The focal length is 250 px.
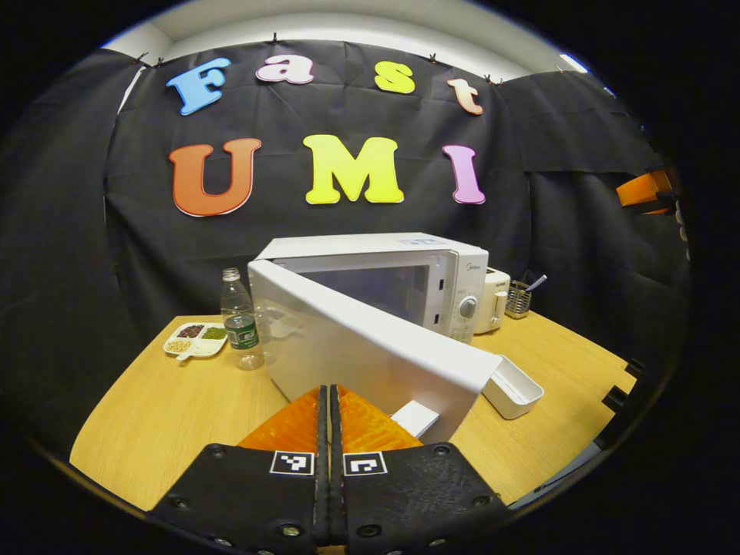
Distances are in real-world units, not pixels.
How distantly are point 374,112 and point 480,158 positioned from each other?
48.4cm

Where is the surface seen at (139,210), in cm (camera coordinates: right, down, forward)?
(-68.4, -24.0, 46.8)

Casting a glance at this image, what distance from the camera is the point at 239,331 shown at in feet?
1.220

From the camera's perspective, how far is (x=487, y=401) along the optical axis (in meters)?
0.330

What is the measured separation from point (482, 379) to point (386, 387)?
6.2cm

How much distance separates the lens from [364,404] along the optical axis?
11.4cm

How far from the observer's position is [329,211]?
29.42 inches

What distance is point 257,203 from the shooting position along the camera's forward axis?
650 millimetres

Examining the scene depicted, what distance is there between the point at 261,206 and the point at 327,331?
636mm

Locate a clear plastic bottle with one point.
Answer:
(240, 317)

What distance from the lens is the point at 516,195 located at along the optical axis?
0.940 meters

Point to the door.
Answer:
(376, 359)

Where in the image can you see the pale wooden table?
(183, 408)

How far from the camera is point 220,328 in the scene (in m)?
0.496

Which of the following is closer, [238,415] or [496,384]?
[238,415]

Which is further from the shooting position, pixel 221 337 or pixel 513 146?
pixel 513 146

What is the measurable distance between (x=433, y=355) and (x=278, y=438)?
8.7 cm

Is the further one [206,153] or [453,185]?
[453,185]

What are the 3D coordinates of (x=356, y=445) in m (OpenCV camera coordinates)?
(-0.002, 0.076, 0.077)

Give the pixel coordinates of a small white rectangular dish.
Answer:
(513,388)

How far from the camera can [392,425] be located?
0.093 meters

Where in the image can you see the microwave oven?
[419,270]

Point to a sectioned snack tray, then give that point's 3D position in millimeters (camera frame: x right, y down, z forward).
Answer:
[196,340], at (-379, 160, 428)
